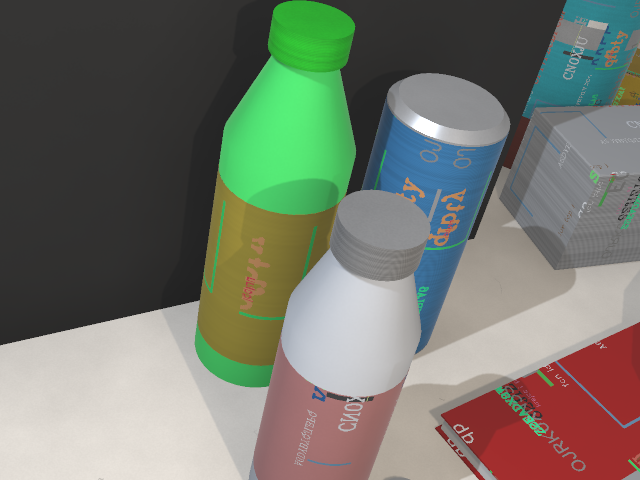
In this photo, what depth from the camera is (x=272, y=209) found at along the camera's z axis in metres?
0.334

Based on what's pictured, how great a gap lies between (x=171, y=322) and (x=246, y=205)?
0.108 m

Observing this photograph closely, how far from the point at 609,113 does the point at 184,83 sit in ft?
0.950

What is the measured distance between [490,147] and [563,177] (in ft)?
0.523

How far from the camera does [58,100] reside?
325 mm

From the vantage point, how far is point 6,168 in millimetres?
333

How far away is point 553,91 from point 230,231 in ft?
0.931

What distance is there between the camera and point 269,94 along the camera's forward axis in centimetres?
31.9

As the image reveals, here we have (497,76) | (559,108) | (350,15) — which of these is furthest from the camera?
(559,108)

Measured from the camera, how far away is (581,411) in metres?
0.411

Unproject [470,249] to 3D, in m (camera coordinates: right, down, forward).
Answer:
(0.088, 0.006, 0.510)

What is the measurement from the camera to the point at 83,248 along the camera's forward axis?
0.377m

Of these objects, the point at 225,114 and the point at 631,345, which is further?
the point at 631,345

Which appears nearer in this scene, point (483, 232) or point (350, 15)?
point (350, 15)

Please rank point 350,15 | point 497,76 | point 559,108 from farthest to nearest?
point 559,108
point 497,76
point 350,15

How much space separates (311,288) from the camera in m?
0.287

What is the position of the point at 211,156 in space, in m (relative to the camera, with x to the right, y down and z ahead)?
(-0.047, -0.036, 0.378)

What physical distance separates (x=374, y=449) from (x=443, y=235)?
0.101 metres

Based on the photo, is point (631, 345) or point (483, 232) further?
point (483, 232)

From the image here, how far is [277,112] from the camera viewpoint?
12.52 inches

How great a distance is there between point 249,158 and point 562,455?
0.195 m

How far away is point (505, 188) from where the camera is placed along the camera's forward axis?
0.548 metres

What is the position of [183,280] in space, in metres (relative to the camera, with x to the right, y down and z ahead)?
(-0.066, 0.020, 0.420)
